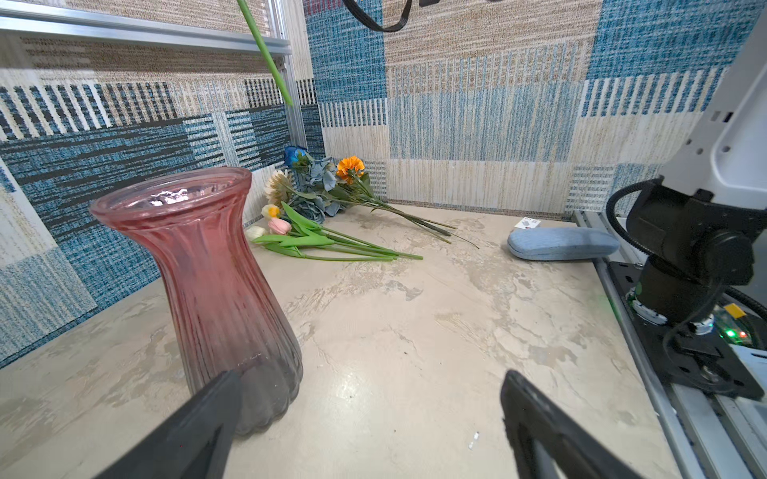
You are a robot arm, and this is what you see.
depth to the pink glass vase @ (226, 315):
0.21 metres
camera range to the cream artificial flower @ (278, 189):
0.66 metres
